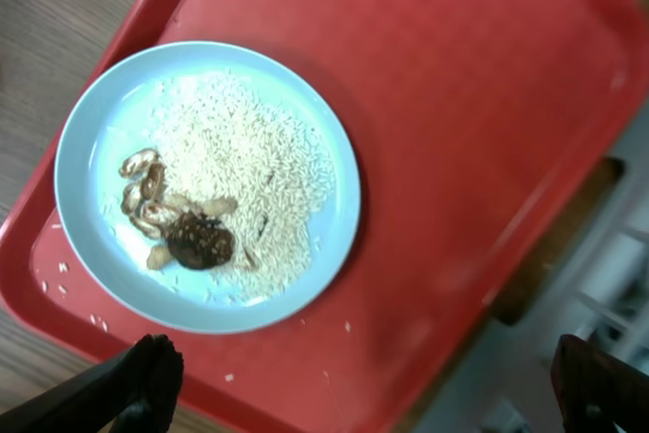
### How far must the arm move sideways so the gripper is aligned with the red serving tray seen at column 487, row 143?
8.6 cm to the right or so.

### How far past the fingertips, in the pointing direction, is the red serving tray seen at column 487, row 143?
Looks like 20.8 cm.

